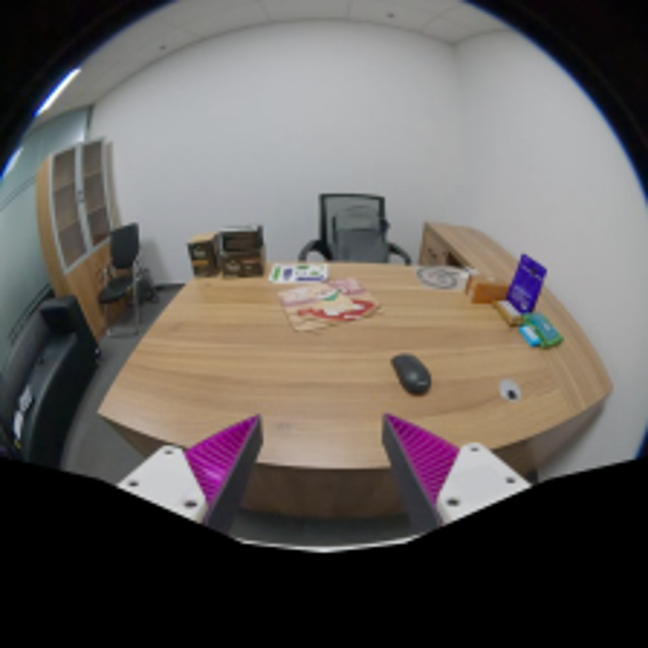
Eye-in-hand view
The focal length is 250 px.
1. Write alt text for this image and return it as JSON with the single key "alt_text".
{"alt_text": "Fisheye view of an office desk with assorted items on it, seen from behind two gripper fingers."}
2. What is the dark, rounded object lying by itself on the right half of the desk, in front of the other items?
It is a computer mouse.
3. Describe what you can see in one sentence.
A wide fisheye view shows an office with a curved wooden desk holding several small items, chairs and a cabinet around it, and a pair of gripper fingers in the foreground.
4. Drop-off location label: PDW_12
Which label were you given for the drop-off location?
The drop-off location label is PDW_12.
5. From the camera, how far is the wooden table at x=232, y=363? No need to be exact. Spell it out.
Fifty-three centimetres.
